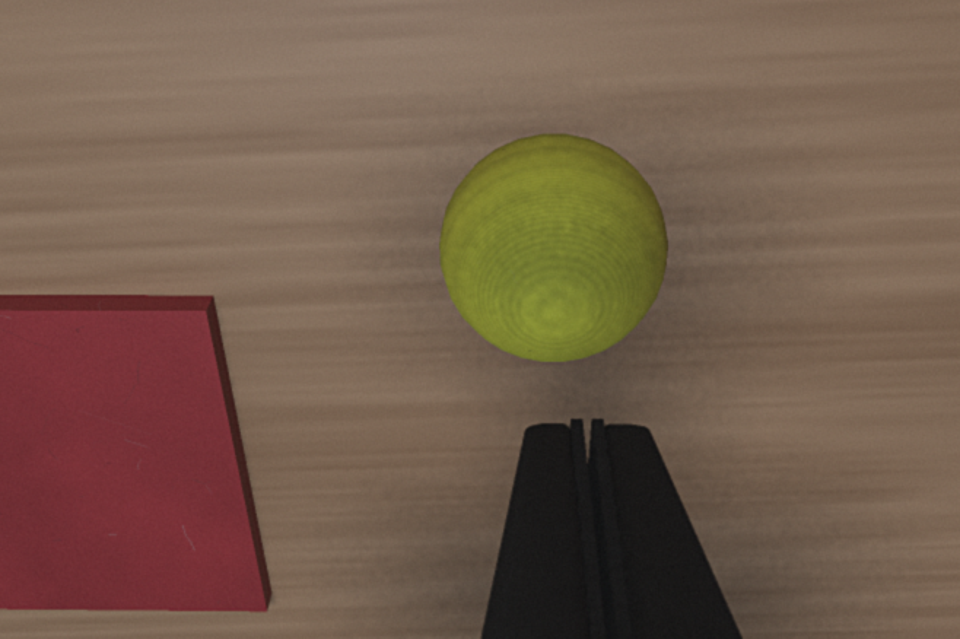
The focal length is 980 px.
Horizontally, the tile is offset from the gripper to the left.
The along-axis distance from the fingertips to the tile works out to 9.5 cm.
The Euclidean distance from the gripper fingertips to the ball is 6.1 cm.
